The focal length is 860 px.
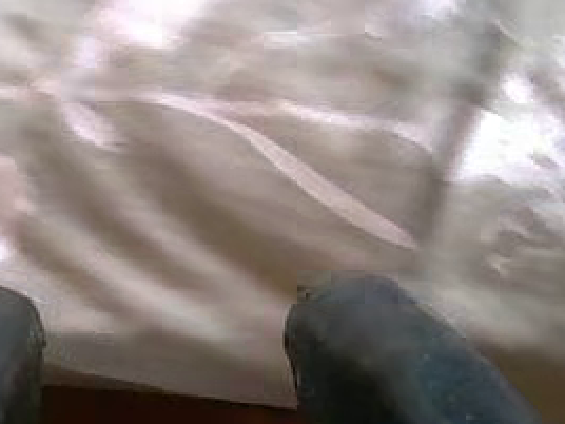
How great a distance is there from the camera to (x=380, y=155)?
226mm

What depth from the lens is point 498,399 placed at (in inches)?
2.80

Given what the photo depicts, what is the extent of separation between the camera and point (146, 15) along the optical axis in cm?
21.7

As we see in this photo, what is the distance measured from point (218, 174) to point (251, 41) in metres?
0.04

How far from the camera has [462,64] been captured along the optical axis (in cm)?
22.8

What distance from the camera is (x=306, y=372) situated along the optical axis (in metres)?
0.10

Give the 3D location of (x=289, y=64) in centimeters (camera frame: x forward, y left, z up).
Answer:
(21.8, -0.1, 3.7)

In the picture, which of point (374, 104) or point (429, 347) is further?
point (374, 104)

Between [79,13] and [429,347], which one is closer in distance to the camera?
[429,347]

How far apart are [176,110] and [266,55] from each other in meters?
0.03

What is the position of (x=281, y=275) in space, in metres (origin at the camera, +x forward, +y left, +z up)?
(0.230, 0.001, -0.017)

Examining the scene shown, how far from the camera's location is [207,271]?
23.0 centimetres

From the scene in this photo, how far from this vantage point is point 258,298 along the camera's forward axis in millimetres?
231

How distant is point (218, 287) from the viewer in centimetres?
23.1

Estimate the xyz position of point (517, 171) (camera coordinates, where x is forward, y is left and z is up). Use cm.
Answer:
(23.4, -6.0, 1.0)

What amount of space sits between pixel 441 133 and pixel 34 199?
10.9 centimetres

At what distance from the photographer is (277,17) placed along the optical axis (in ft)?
0.71

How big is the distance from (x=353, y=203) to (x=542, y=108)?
54 millimetres

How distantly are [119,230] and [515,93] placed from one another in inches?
4.33

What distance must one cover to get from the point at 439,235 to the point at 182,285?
71mm
